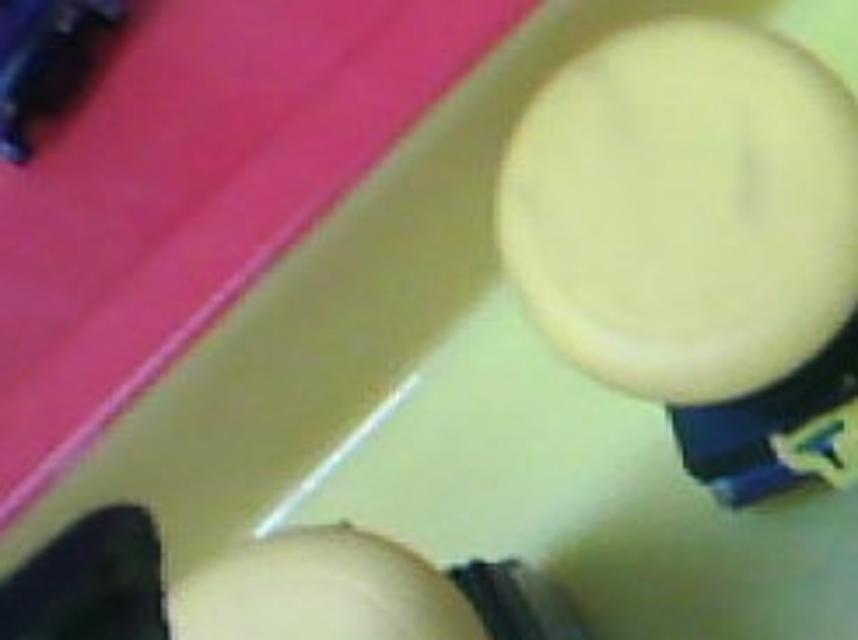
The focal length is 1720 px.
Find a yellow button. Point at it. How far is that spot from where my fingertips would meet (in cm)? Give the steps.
Where the fingertips would meet: at (726, 622), depth ≈ 11.7 cm
Yellow button: at (688, 180), depth ≈ 16.7 cm
Ahead = object depth - fingertip depth = 16.7 - 11.7 = 5.0 cm
Right of the fingertips ≈ -0.2 cm
Down from the fingertips ≈ -2.9 cm
Total distance = √(ahead² + right² + down²) = √(5.0² + (-0.2)² + (-2.9)²) = 5.8 cm
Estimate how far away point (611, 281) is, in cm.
16.5
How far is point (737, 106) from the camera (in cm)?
16.9
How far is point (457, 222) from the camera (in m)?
0.24
